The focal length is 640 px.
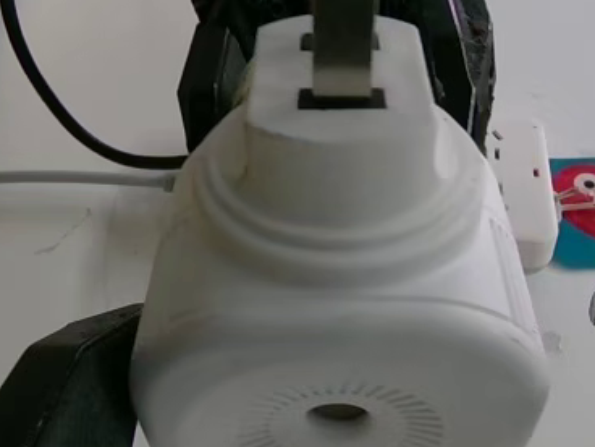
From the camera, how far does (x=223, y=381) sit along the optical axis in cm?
7.6

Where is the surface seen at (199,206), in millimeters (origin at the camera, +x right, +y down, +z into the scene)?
(-12, -2, 80)

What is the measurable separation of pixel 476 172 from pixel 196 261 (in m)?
0.037

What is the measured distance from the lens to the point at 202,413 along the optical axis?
0.265 feet

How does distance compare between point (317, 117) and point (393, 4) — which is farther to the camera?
point (393, 4)

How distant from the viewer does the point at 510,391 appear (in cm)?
7.7

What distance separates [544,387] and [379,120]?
4.0 centimetres

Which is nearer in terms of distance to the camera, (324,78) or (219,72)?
(324,78)

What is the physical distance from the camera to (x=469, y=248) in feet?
0.247

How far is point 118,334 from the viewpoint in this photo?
0.081 meters

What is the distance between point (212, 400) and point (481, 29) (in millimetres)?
122

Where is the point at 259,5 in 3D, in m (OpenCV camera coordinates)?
(-0.011, -0.064, 0.190)

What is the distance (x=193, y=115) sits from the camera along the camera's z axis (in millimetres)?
171

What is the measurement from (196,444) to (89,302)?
0.254 meters

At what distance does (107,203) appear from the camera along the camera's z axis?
357 mm

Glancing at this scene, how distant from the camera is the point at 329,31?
7.5cm

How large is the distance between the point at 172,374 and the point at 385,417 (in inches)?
1.13

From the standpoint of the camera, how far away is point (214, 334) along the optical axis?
0.072 m

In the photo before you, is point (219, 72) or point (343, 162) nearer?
point (343, 162)

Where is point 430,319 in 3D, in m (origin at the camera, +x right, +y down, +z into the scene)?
(0.015, 0.011, 0.070)
